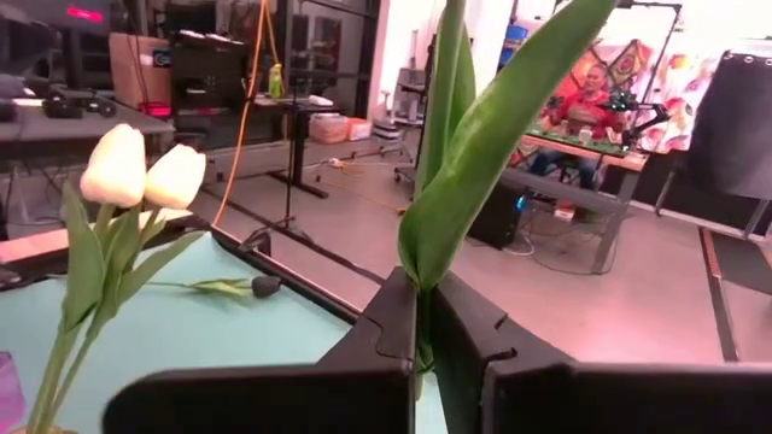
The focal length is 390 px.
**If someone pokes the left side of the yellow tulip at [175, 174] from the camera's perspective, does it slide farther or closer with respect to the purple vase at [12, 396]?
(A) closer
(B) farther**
(B) farther

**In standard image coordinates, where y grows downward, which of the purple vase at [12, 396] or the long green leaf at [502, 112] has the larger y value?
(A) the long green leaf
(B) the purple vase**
(B) the purple vase

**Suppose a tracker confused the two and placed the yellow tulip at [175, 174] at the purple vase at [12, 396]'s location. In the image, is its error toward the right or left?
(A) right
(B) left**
(B) left

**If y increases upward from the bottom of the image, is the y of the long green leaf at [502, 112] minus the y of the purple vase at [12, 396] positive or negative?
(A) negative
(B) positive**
(B) positive

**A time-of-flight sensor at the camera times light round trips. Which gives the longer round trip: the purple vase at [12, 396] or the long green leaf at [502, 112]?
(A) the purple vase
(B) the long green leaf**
(A) the purple vase

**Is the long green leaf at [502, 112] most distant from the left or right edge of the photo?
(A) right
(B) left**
(B) left

